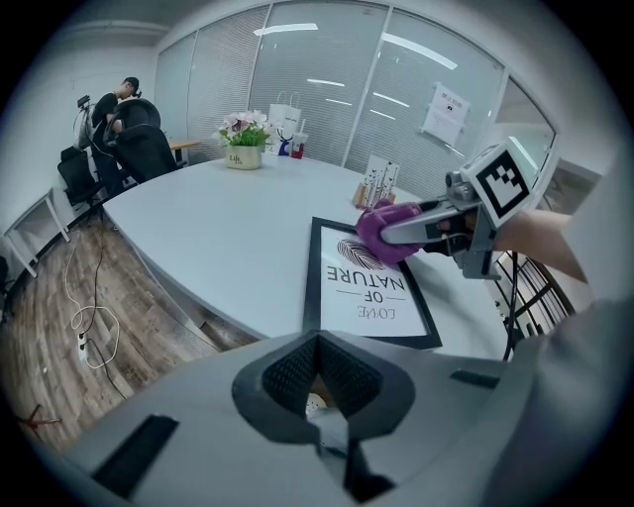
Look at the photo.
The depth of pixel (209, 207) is 23 centimetres.
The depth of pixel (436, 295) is 19 centimetres.
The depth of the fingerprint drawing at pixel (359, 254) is 21 centimetres.
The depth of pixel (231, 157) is 40 centimetres.
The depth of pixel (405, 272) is 21 centimetres.
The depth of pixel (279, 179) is 41 centimetres.
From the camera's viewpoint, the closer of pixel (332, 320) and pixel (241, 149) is pixel (332, 320).
